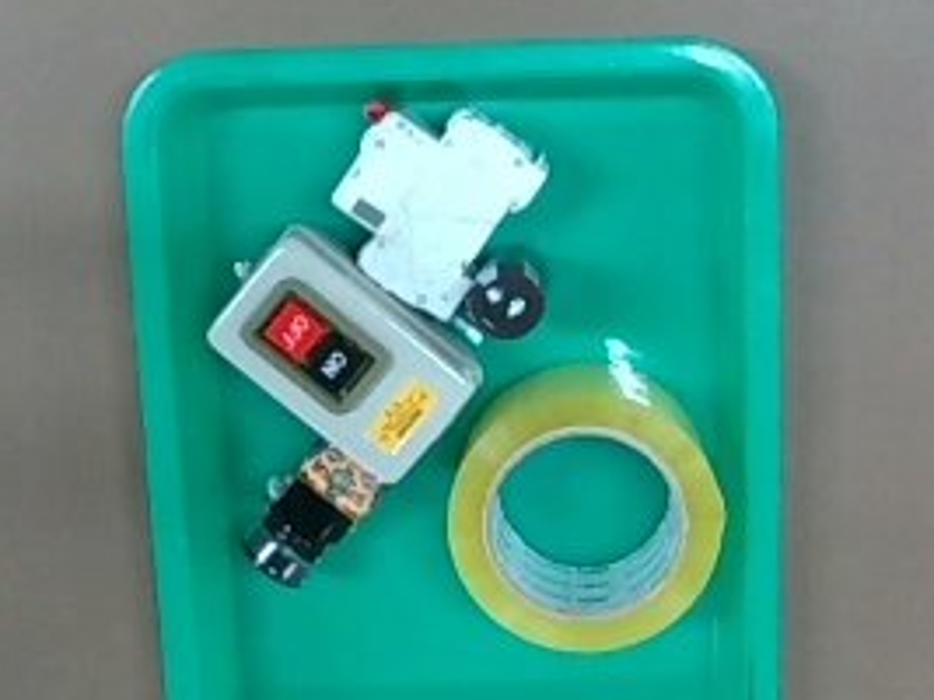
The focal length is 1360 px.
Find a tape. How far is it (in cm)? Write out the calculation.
Position in the image: (568, 607)
Endpoints: (524, 384), (639, 643)
Size in the image = √((639 − 524)² + (643 − 384)²) = 283 px
Physical size ≈ 11.6 cm
Distance = focal length × physical size / size in the image = 1360 × 11.6 / 283 = 55.7 cm
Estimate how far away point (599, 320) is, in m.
0.58
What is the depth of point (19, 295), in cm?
58.1
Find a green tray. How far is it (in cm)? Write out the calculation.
Position in the image: (351, 694)
Endpoints: (147, 435), (776, 421)
Size in the image = √((776 − 147)² + (435 − 421)²) = 629 px
Physical size ≈ 25.9 cm
Distance = focal length × physical size / size in the image = 1360 × 25.9 / 629 = 56.0 cm
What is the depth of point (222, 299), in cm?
57.2
